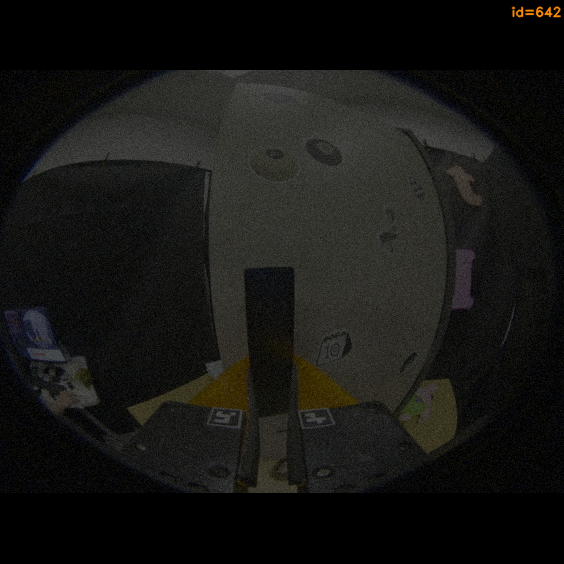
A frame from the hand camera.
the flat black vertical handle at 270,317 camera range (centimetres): 11.2
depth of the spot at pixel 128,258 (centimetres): 79.2
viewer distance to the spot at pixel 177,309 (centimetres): 101.2
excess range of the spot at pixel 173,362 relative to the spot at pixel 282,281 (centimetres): 85.6
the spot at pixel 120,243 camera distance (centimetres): 74.8
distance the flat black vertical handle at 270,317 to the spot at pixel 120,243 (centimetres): 110.0
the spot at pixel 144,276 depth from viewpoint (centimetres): 86.5
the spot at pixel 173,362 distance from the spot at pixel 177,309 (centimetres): 39.6
